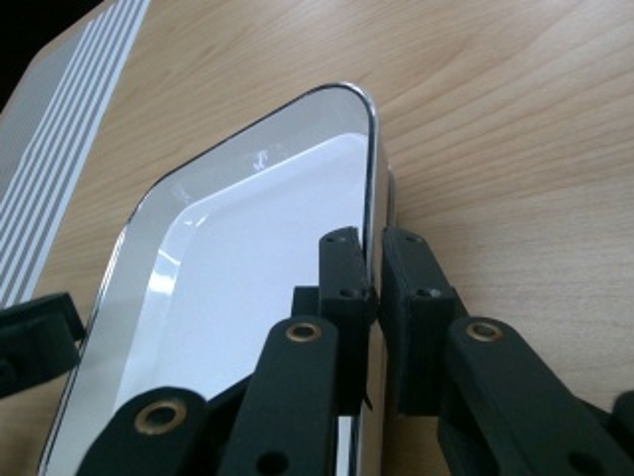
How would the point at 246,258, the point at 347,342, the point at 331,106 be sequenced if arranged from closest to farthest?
1. the point at 347,342
2. the point at 331,106
3. the point at 246,258

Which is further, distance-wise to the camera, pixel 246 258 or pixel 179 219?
pixel 179 219

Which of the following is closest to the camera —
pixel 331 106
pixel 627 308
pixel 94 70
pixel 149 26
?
pixel 627 308

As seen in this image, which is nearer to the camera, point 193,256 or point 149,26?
point 193,256

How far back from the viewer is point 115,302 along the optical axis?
20.2 centimetres

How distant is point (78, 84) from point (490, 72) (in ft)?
1.509

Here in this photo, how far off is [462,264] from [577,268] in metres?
0.033

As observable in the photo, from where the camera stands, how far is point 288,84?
0.243 m

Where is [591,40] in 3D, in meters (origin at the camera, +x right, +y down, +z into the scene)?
(0.096, -0.069, 0.146)

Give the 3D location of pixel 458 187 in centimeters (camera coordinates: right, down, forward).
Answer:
(5.1, -1.8, 15.2)

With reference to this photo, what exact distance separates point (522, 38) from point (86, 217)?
0.978ft

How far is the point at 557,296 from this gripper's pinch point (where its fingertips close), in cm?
5.6

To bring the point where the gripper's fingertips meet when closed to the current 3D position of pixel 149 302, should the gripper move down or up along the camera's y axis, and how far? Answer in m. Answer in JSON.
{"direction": "down", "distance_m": 0.025}

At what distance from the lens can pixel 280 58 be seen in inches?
10.20

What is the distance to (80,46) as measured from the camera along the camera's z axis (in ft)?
1.773

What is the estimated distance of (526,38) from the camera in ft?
0.534

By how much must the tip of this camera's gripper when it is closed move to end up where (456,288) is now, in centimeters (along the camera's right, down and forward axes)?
(3.2, 1.0, 2.5)

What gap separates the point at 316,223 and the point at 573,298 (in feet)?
0.308

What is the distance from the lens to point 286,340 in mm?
67

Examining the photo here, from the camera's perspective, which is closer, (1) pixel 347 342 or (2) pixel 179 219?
(1) pixel 347 342

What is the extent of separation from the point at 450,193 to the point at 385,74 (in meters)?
0.078

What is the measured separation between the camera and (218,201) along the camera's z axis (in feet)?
0.712

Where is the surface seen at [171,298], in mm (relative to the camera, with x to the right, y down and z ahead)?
(-70, 29, 210)

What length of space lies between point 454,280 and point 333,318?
0.076 meters

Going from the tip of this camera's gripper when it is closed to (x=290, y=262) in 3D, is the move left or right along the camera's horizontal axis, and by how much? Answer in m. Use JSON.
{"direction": "left", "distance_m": 0.024}

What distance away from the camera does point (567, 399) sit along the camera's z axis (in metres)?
0.053

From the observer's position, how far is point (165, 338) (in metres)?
0.201
